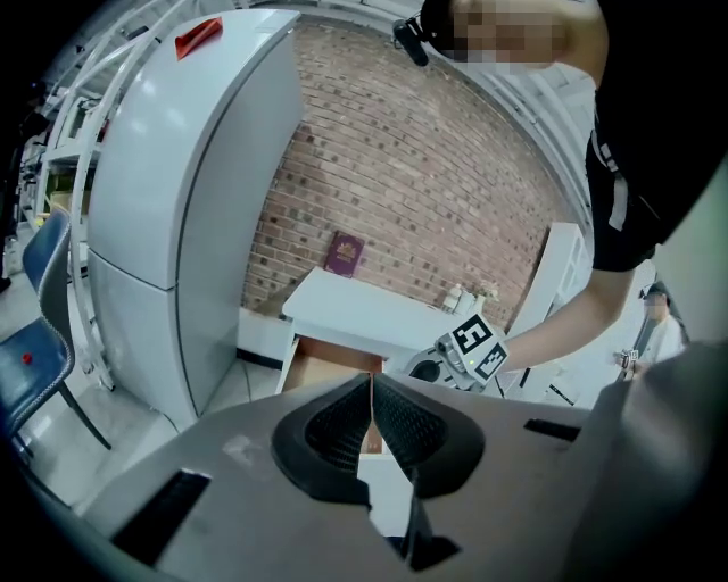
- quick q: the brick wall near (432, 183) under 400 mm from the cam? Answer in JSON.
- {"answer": false}
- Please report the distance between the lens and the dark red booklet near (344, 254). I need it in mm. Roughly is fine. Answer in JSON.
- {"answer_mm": 877}
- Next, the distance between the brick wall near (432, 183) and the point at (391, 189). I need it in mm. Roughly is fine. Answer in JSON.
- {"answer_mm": 265}
